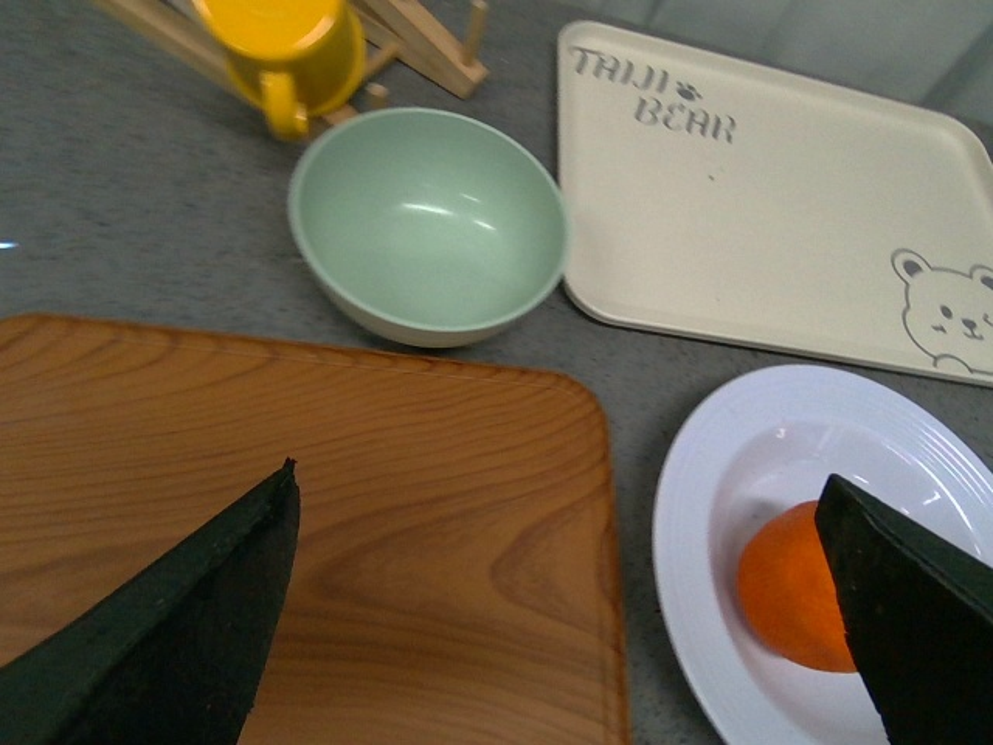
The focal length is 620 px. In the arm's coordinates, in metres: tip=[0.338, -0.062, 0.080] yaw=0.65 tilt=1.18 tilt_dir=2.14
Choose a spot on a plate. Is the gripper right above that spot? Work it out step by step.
Plate: at (706, 495)
Spot straight below the gripper: (413, 695)
Offset right in the picture ≈ 0.127 m
Offset up in the picture ≈ 0.088 m
Picture right, in the arm's axes = (cos(yaw), sin(yaw)) = (cos(0.65), sin(0.65)) = (0.796, 0.605)
Picture up, in the arm's axes = (-sin(yaw), cos(yaw)) = (-0.605, 0.796)
Move = offset right × picture right + offset up × picture up = 0.127 × (0.796, 0.605) + 0.088 × (-0.605, 0.796) = (0.048, 0.147) m
Goal = tip + move = (0.338, -0.062) + (0.048, 0.147) = (0.386, 0.085) m
Distance to move = √(0.048² + 0.147²) = 0.155 m
Lined up (within 0.02 m)? 0.155 ≥ 0.02, so no
